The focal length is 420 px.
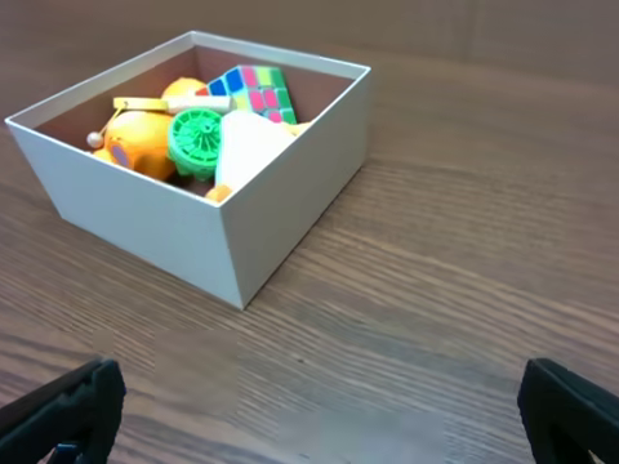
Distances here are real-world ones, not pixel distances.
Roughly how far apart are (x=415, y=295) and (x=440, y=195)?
115 mm

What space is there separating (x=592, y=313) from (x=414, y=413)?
0.143 m

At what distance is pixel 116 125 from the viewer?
322 millimetres

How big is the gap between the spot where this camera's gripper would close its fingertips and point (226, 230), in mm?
143

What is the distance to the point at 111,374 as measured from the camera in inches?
3.67

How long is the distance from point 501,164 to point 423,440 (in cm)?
27.6

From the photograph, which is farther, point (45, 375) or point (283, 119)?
point (283, 119)

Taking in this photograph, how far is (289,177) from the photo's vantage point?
0.876ft

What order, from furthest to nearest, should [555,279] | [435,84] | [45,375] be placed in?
[435,84], [555,279], [45,375]

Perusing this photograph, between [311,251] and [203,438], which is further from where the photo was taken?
[311,251]

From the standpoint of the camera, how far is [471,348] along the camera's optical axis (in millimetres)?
254

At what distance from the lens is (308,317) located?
0.897 feet

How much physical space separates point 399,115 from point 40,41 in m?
0.577

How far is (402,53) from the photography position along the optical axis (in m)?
0.590

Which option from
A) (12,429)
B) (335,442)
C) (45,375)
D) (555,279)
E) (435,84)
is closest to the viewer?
(12,429)

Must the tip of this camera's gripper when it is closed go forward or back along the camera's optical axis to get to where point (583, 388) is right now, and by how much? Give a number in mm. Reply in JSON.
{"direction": "back", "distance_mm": 21}

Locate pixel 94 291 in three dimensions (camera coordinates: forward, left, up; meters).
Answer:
(0.293, 0.150, -0.042)

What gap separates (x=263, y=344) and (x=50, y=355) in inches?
5.14

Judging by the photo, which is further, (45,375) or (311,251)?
(311,251)

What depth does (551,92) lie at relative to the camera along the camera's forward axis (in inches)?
19.70

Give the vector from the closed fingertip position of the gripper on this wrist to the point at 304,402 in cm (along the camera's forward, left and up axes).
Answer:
(13.8, 0.4, -6.1)

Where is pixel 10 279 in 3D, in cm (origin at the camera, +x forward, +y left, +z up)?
(30.4, 21.6, -3.4)

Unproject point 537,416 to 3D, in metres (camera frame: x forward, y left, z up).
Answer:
(0.087, -0.048, -0.039)

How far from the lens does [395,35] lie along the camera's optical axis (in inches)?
23.42

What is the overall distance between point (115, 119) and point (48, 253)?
0.115 metres

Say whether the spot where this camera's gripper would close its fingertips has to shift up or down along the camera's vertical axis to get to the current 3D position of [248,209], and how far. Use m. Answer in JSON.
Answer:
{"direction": "up", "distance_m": 0.047}

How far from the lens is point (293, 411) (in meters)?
0.229
